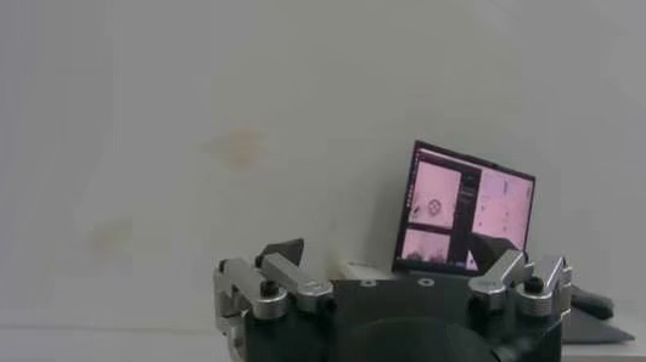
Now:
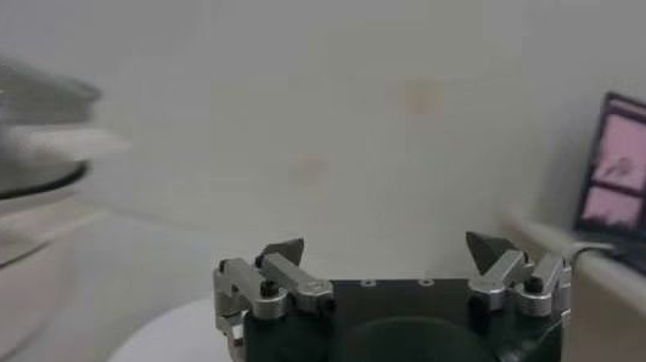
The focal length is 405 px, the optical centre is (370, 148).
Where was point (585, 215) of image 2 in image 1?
[403, 256]
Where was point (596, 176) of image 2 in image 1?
[411, 219]
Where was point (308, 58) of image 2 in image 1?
[104, 114]
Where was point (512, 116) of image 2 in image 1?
[335, 165]
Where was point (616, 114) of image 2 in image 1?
[423, 161]
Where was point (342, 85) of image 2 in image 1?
[148, 142]
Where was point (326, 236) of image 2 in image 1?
[133, 309]
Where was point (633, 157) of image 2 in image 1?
[440, 198]
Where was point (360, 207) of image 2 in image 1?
[175, 271]
